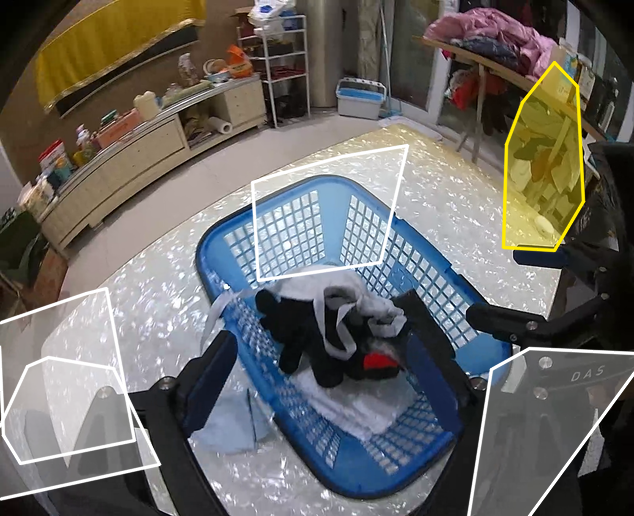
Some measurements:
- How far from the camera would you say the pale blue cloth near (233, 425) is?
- Approx. 0.228 m
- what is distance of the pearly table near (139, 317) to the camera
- Approx. 0.310 m
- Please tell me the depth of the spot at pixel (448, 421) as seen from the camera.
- Approx. 0.063 m
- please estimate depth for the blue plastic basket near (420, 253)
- Approx. 0.209 m
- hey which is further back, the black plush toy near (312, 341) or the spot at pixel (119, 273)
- The spot at pixel (119, 273)
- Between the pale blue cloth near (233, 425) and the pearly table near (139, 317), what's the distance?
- Approx. 0.235 m
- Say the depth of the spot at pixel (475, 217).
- Approx. 0.404 m
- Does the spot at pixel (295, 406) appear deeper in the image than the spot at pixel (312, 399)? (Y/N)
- N
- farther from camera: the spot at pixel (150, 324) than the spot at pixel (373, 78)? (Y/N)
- N
